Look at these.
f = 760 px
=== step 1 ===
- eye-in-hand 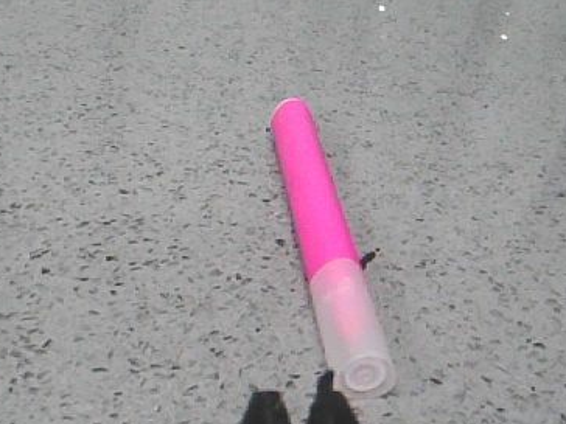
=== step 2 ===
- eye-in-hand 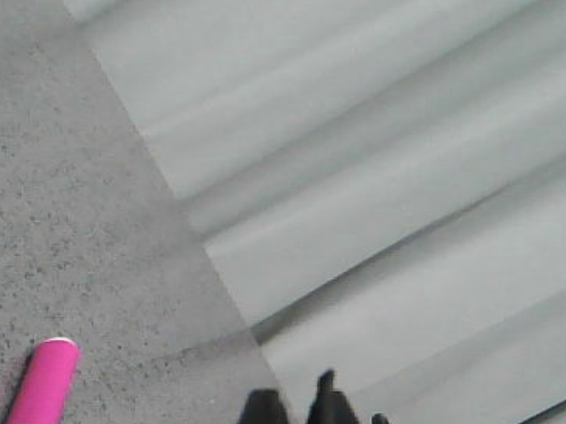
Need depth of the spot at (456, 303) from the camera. 679mm
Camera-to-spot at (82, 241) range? 392mm
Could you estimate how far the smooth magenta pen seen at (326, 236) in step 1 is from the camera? 213mm
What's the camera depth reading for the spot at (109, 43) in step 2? 608mm
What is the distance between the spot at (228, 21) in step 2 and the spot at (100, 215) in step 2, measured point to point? 235mm
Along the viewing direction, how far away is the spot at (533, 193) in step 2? 681mm
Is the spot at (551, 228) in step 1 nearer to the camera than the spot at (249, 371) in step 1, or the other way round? The spot at (249, 371) in step 1
